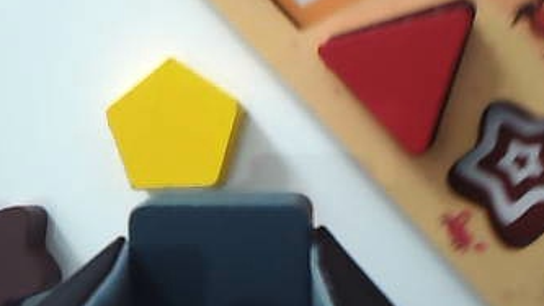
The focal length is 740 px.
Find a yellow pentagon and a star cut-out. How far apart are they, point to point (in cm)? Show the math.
Yellow pentagon: pixel (175, 128), depth ≈ 18.9 cm
Star cut-out: pixel (528, 169), depth ≈ 17.7 cm
Difference in the image plane ≈ 8.6 cm
Depth difference = 18.9 − 17.7 = 1.2 cm
Straight-line distance = √(difference in the image plane² + depth difference²) = √(8.6² + 1.2²) = 8.7 cm
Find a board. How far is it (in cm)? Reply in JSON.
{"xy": [272, 35], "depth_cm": 19.0}
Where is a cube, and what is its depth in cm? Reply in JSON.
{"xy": [219, 288], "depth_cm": 11.4}
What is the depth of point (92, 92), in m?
0.203
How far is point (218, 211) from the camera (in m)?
0.113
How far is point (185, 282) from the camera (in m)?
0.114
